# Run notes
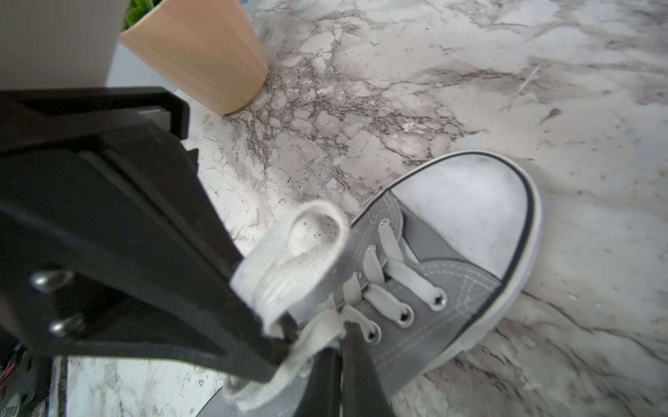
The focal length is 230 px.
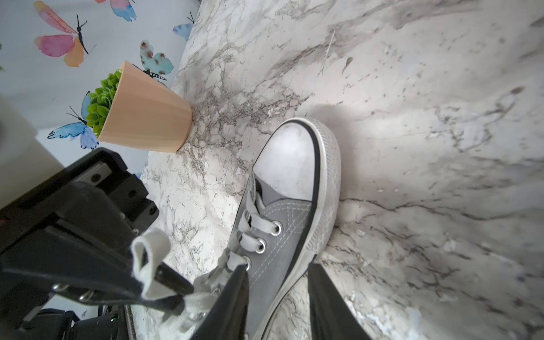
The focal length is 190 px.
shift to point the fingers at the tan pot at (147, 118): 0.213 m to the left / 0.017 m up.
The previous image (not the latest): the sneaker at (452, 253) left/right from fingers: 0.053 m to the right.
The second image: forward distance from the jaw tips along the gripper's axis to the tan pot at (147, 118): 0.257 m.
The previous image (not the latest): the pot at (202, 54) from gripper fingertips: 0.297 m.
